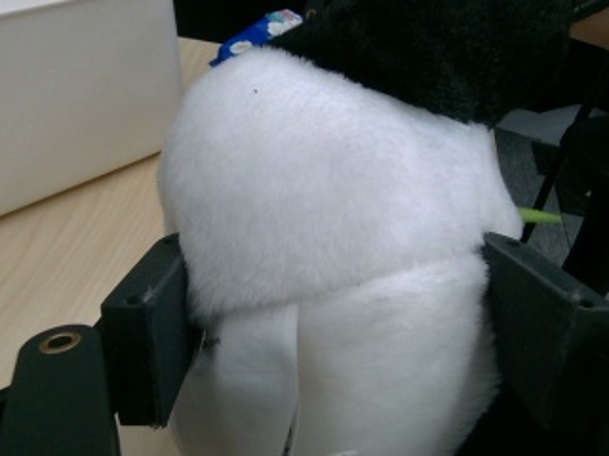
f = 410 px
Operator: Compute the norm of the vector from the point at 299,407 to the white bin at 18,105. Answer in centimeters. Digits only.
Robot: 28.1
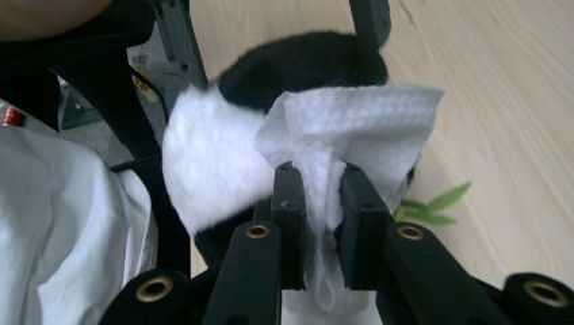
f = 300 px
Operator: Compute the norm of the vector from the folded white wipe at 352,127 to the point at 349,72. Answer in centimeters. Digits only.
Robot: 6.4
